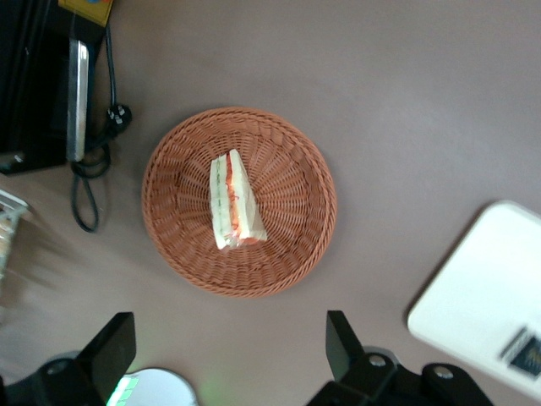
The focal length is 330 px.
Estimate the camera's range to the spot at pixel (512,339).
557 millimetres
Guess how far the spot at pixel (13,290) is from the lens.
640 millimetres
What's the camera's distance to the spot at pixel (118,289)?
616 millimetres
From where the camera stands, is the spot at pixel (199,339) or the spot at pixel (43,110) closer?
The spot at pixel (43,110)
From this vantage point, how far off is the spot at pixel (58,194)?
579 millimetres
